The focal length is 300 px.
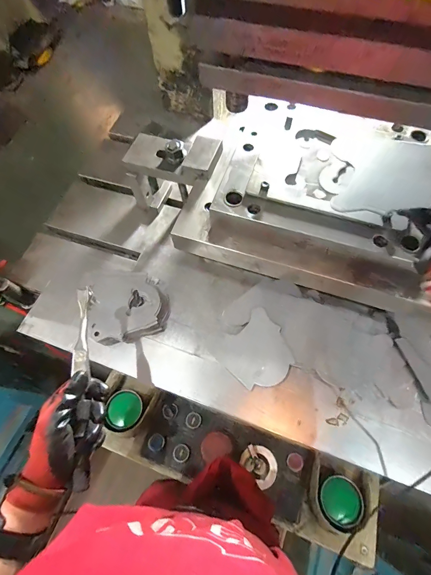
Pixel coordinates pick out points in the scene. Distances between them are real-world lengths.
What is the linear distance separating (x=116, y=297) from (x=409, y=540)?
81.6 cm

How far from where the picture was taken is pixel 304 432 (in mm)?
502

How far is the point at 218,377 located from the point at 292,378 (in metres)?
0.13

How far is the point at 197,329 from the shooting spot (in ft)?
1.89

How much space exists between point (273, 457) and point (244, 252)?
37.7 centimetres

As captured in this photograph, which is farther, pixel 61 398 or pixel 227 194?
pixel 227 194

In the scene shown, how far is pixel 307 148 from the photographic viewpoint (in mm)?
491

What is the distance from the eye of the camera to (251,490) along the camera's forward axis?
0.44 metres

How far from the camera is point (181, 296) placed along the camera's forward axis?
23.89 inches

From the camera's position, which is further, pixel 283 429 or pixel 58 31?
pixel 58 31

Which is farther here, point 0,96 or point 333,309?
point 0,96

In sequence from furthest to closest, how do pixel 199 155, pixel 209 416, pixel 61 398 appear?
pixel 209 416 > pixel 199 155 > pixel 61 398

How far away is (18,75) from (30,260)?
2.09m

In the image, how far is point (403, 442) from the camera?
18.58 inches

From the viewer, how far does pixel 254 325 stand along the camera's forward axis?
0.56m

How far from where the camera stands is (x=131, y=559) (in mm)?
212

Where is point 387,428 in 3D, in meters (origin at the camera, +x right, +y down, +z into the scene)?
(0.279, 0.229, 0.487)

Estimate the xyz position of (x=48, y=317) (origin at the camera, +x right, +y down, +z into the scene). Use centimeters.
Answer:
(-33.7, 6.0, 60.5)

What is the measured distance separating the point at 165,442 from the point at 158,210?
0.49 metres

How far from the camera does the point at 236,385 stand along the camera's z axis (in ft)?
1.74

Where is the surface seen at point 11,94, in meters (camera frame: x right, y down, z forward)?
(-1.363, -1.291, 2.006)

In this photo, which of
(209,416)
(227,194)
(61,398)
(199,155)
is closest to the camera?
(61,398)
